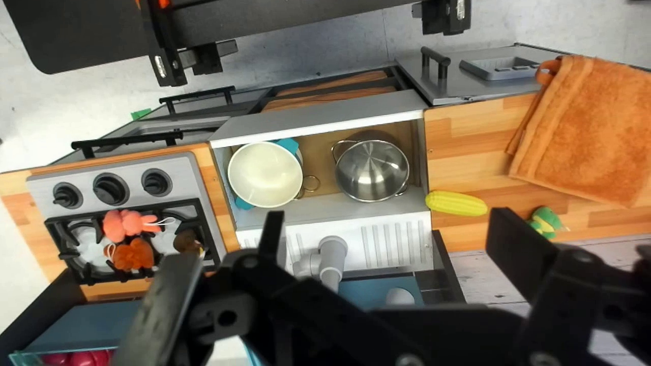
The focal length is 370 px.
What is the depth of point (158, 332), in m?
0.081
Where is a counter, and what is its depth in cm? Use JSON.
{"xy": [466, 134], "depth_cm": 53.6}
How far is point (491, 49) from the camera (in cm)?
95.8
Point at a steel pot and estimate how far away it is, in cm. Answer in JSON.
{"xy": [373, 170], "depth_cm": 64.5}
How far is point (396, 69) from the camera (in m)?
0.935
